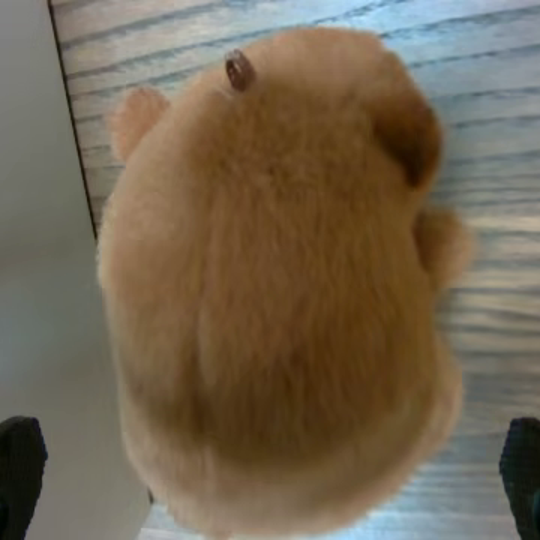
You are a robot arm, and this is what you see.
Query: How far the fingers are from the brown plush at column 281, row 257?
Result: 4.1 centimetres
